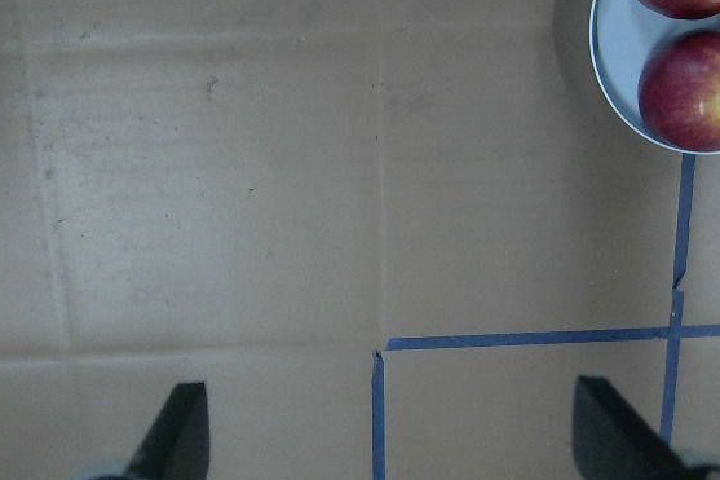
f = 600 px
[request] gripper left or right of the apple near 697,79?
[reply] left
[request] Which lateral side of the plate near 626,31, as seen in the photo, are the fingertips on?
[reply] left
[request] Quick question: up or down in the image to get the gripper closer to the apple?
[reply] up
